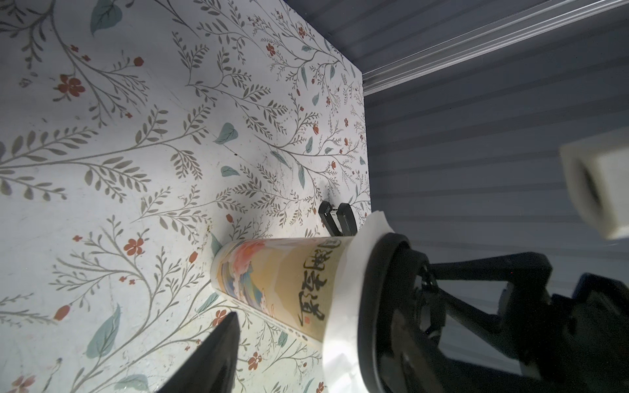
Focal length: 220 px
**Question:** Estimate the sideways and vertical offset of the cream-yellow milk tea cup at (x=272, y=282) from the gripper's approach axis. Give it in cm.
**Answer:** Left: 2.9 cm, down: 3.4 cm

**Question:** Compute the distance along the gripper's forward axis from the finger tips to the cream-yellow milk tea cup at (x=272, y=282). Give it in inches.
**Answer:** 2.0 in

